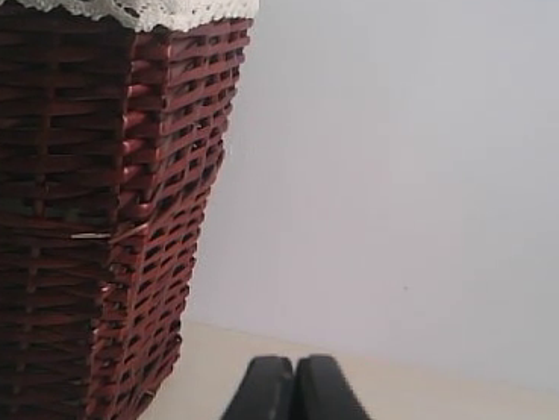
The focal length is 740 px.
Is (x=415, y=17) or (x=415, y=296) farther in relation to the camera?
(x=415, y=296)

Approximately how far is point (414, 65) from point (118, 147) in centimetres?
33.1

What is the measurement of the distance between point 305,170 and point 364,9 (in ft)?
0.48

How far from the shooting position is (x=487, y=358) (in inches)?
28.47

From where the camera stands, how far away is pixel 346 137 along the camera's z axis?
25.74 inches

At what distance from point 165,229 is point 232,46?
13.2cm

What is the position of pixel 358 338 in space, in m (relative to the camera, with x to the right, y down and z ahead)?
(0.077, 0.125, 0.726)

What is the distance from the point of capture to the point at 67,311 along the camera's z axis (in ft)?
1.36

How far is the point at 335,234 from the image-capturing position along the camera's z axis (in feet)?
2.26

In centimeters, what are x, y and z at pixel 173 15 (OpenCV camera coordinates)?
(-5.1, -9.4, 36.1)

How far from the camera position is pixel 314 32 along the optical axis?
62.3 cm

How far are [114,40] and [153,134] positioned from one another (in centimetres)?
5.4

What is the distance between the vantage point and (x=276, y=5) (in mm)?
617

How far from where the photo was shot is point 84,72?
36.2 centimetres

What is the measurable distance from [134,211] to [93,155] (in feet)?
0.13

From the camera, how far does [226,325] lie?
2.396ft

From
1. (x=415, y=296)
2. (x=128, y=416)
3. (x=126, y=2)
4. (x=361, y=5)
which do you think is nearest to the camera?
(x=126, y=2)

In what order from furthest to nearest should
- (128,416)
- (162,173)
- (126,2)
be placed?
(128,416) → (162,173) → (126,2)

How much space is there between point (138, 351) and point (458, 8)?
37.0cm

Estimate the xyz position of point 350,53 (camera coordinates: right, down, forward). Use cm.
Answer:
(6.0, -13.2, 62.8)

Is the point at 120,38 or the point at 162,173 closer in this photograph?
the point at 120,38

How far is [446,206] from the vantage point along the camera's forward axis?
0.67 m

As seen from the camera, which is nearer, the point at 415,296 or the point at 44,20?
the point at 44,20
